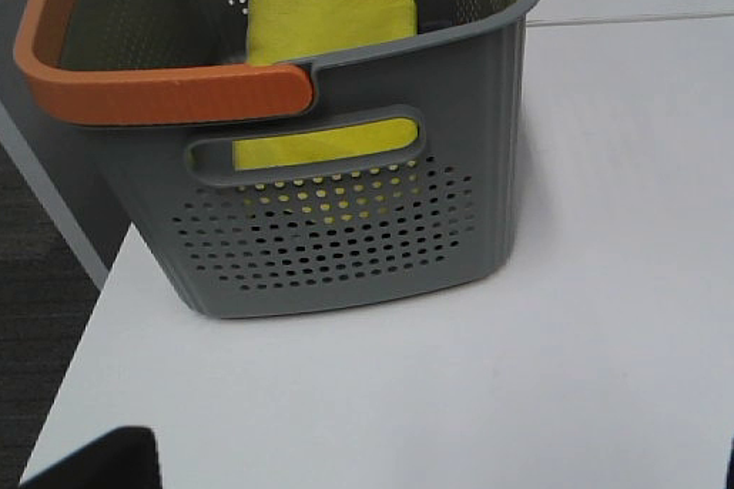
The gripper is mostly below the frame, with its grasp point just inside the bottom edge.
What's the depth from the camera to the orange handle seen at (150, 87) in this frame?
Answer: around 308 millimetres
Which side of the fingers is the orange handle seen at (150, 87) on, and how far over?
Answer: left 125 millimetres
